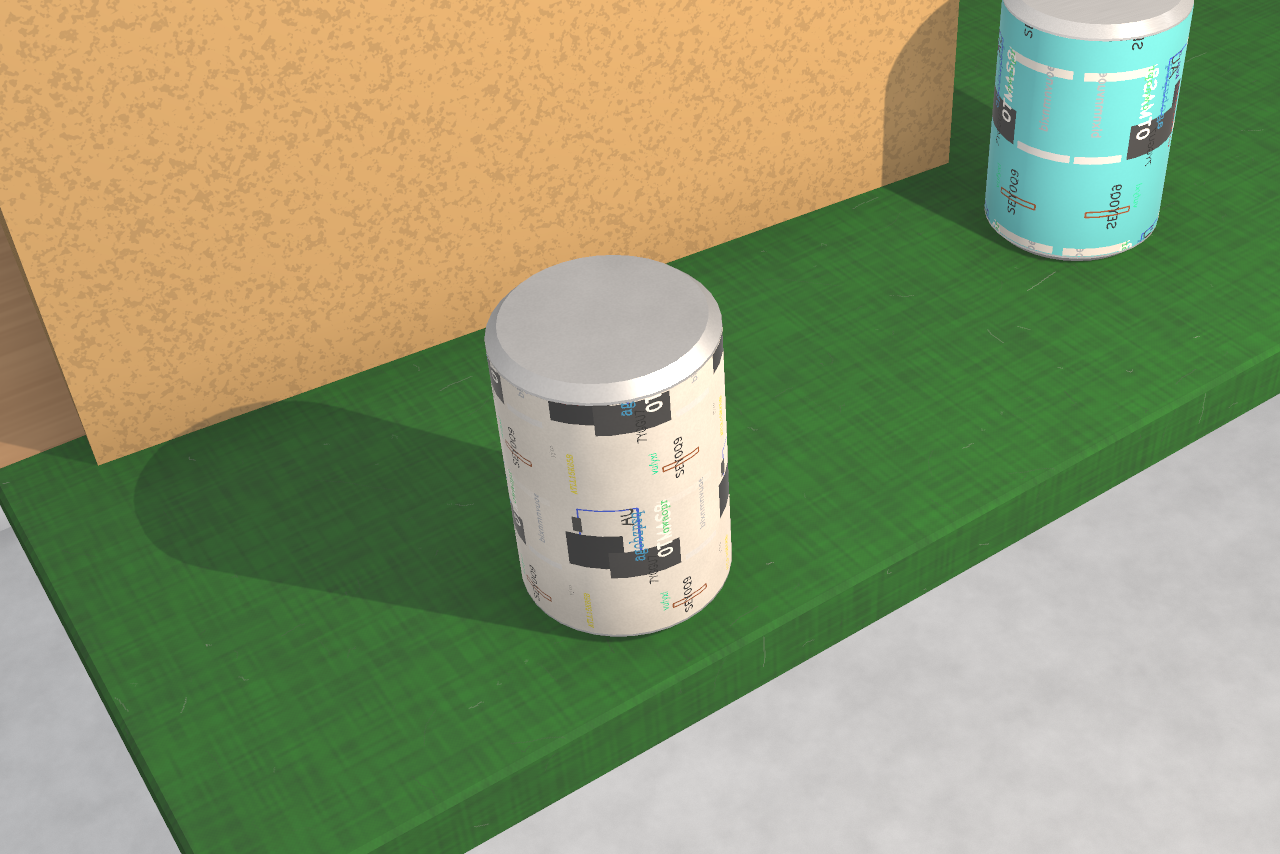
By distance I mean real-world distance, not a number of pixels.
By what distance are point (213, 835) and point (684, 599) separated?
0.17m

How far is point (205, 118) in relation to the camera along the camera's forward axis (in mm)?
579

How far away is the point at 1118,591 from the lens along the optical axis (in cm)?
160.1

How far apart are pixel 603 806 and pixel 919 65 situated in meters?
0.89

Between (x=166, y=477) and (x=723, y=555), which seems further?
(x=166, y=477)

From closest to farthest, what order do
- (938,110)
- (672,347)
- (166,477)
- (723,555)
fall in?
1. (672,347)
2. (723,555)
3. (166,477)
4. (938,110)

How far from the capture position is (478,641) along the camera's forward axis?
1.829 ft

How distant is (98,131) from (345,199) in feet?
0.32

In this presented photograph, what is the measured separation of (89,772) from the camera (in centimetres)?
151.5

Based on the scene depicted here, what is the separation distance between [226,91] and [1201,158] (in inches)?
17.29

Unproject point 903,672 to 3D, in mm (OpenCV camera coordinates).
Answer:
(247, 230, 1542)

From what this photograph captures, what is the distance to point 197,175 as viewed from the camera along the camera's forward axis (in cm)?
59.0

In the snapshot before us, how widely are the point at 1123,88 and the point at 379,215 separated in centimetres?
29.4

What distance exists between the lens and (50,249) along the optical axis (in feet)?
1.90

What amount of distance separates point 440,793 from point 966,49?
0.51 meters

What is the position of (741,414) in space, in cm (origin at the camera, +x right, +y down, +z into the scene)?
(3.9, -0.5, 63.8)

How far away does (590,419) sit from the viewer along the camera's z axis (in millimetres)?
487

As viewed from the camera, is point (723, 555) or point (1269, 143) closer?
point (723, 555)

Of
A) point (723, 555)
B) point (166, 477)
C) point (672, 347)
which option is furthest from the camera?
point (166, 477)

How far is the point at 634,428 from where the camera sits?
491mm

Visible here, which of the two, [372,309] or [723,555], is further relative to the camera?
[372,309]

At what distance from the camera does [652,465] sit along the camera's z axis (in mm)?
503

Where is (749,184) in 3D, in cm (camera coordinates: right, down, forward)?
(4.8, -10.5, 71.5)
